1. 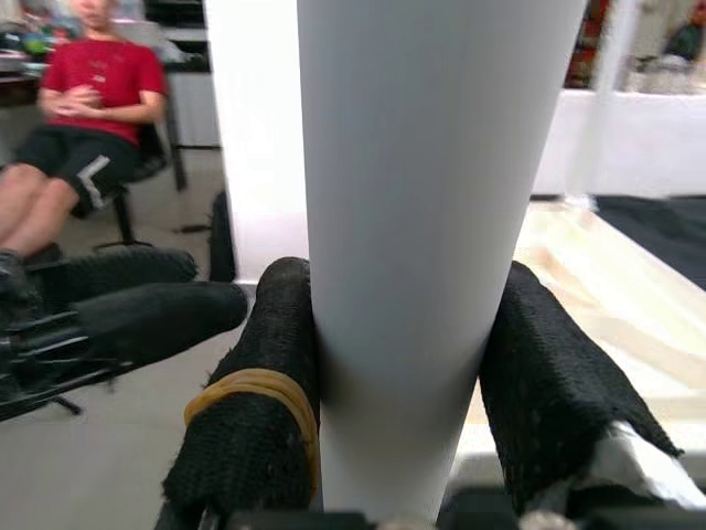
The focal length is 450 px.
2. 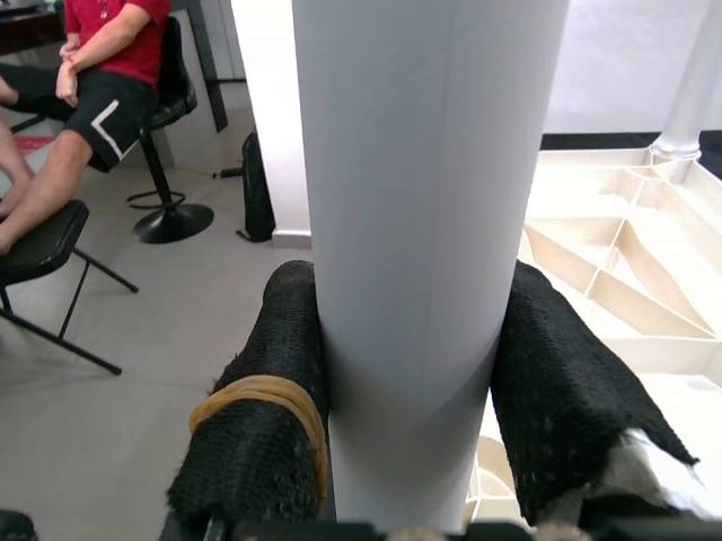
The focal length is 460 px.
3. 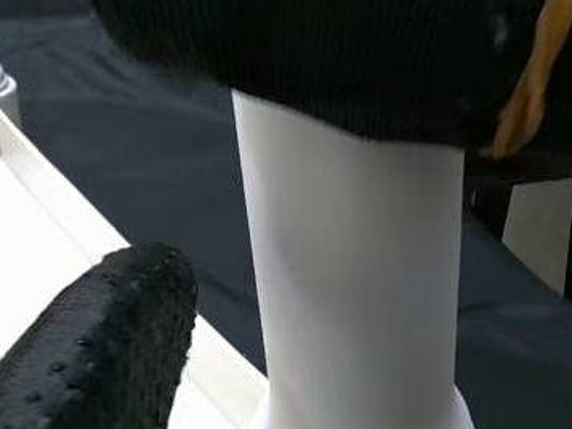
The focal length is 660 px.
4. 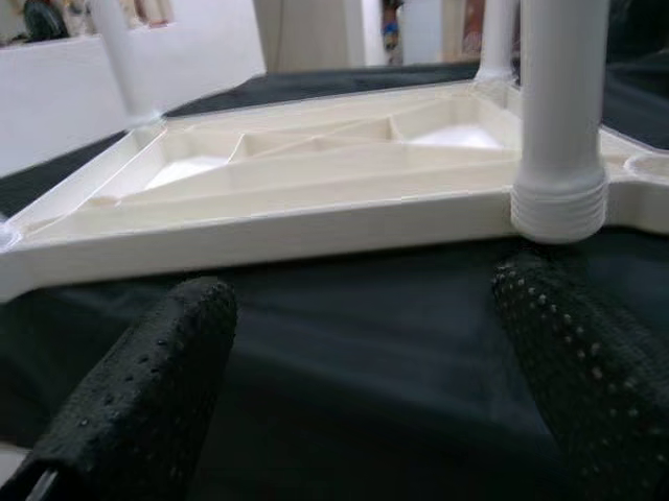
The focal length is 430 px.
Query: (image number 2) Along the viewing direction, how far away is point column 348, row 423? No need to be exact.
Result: Close to 3 in.
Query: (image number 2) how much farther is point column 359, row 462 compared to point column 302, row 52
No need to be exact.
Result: My estimate is 1 in.
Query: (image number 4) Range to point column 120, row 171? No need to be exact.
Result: Roughly 15 in from the viewpoint.
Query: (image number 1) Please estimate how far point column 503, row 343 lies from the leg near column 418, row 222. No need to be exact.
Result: Approximately 1 in.
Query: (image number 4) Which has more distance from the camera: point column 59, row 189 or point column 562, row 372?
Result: Probably point column 59, row 189.
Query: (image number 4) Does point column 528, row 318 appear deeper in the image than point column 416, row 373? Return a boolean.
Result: false
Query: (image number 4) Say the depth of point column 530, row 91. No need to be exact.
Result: That's 8 in.
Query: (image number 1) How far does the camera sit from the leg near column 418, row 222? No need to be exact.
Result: 2 in from the camera.
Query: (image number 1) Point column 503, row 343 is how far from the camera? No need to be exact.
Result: It's roughly 3 in from the lens.
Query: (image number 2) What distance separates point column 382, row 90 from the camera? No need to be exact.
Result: It's 2 in away.
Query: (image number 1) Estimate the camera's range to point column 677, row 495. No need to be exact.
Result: I'd estimate 2 in.
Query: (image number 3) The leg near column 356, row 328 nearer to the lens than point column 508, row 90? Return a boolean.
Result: false
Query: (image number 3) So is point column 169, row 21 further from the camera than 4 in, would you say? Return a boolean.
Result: false
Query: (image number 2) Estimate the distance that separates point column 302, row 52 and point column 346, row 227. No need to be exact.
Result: Looks like 1 in.
